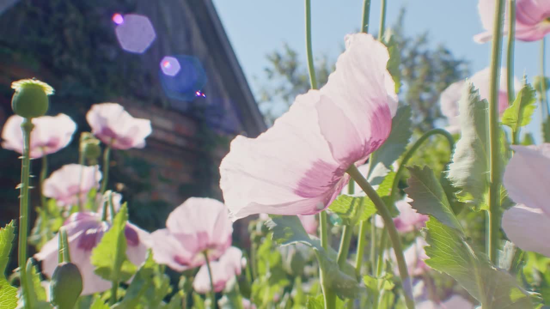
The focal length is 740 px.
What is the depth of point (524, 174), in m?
0.338
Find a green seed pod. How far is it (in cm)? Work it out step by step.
Position in the image: (30, 98)
Edges: (13, 112), (47, 83)
Size in pixels = √((47 − 13)² + (112 − 83)²) = 45 px
Physical size ≈ 2.9 cm
Depth = focal length × physical size ÷ size in pixels = 740 × 2.9 ÷ 45 = 47.7 cm
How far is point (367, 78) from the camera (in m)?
0.374
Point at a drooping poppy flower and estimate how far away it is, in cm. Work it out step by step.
Position in the image: (315, 139)
Edges: (233, 218), (388, 58)
Size in pixels = √((388 − 233)² + (218 − 58)²) = 223 px
Physical size ≈ 11.4 cm
Depth = focal length × physical size ÷ size in pixels = 740 × 11.4 ÷ 223 = 37.8 cm
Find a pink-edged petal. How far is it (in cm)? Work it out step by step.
Position in the image: (282, 167)
Edges: (227, 205), (324, 138)
Size in pixels = √((324 − 227)² + (205 − 138)²) = 118 px
Physical size ≈ 6.0 cm
Depth = focal length × physical size ÷ size in pixels = 740 × 6.0 ÷ 118 = 37.6 cm
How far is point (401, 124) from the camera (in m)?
0.448
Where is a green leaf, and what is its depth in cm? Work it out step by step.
Position in the image: (471, 149)
Edges: (469, 201), (473, 86)
Size in pixels = √((473 − 469)² + (201 − 86)²) = 115 px
Physical size ≈ 5.9 cm
Depth = focal length × physical size ÷ size in pixels = 740 × 5.9 ÷ 115 = 38.0 cm
